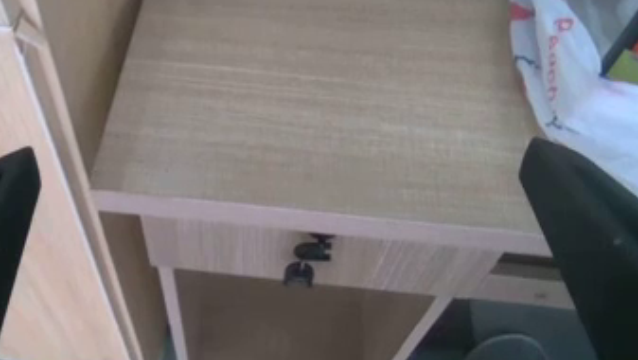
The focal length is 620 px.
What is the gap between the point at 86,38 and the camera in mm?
470

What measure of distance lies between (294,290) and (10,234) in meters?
0.95

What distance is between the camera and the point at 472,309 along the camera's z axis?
4.010ft

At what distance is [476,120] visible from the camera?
1.712 feet

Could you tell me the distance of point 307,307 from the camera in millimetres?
1044

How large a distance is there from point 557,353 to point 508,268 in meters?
0.73

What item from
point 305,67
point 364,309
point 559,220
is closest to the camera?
point 559,220

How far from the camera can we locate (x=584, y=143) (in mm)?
468

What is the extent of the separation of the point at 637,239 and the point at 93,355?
90.2 centimetres

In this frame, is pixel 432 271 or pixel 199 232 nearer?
pixel 199 232

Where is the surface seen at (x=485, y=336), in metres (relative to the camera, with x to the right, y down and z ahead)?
(0.299, 0.286, 1.193)

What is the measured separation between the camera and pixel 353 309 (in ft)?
3.44

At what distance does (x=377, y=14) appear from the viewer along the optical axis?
0.58 meters

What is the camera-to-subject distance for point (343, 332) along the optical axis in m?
1.03

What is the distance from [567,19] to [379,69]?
14.0cm

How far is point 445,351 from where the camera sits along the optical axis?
3.821 feet

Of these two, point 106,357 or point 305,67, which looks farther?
point 106,357

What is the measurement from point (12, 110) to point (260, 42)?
8.47 inches

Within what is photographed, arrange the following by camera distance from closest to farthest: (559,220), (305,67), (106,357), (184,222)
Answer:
(559,220) → (184,222) → (305,67) → (106,357)

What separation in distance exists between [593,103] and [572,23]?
0.07 metres

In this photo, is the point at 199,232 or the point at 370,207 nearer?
the point at 370,207

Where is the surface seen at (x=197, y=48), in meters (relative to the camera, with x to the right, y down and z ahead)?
(-0.102, -0.112, 0.524)

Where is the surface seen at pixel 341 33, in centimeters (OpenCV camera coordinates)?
(1.9, -12.8, 55.9)
